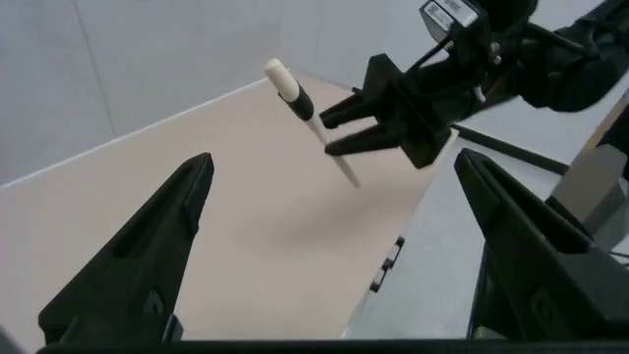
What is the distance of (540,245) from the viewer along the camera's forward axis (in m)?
0.081

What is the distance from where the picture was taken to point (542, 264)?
80mm

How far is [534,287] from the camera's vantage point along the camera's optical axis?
8.3cm

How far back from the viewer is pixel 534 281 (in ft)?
0.273

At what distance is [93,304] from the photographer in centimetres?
6.8

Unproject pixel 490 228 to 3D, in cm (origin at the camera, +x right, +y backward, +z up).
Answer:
(6.0, -10.6, -1.5)

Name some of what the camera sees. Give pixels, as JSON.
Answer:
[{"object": "knife", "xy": [293, 96]}]

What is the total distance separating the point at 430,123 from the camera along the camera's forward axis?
0.999ft

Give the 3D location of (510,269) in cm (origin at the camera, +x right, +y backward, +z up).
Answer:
(5.9, -9.5, -2.6)

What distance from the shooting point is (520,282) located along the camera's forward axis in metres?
0.090

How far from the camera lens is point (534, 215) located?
0.300 ft
